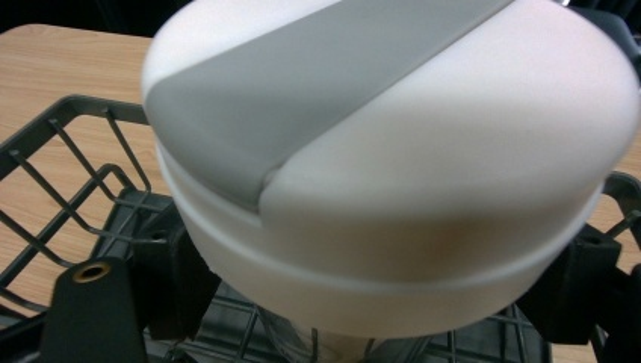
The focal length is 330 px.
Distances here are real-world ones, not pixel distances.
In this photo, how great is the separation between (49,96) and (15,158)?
0.864 feet

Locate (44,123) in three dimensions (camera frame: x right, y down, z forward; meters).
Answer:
(-0.116, -0.024, 0.137)

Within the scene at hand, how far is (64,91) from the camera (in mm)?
331

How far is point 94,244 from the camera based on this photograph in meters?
0.209

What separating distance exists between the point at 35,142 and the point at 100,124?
0.181 meters

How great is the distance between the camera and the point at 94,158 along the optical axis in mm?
265

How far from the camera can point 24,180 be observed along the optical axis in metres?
0.249

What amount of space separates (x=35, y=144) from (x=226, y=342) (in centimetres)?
12.3

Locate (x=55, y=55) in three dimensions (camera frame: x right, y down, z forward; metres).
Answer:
(-0.311, -0.148, 0.383)

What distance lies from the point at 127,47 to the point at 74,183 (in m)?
0.223

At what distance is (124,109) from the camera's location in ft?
0.473

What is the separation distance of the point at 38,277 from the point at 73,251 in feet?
0.070

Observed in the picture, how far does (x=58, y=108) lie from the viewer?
0.141 metres

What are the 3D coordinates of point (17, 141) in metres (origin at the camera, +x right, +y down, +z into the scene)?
(-0.118, -0.016, 0.128)

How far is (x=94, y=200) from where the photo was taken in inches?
9.27

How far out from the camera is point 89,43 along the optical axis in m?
0.403

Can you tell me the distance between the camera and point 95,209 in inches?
9.05
